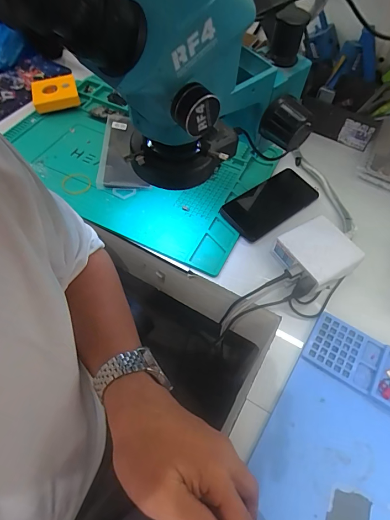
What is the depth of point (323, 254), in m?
0.434
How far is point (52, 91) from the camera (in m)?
0.623
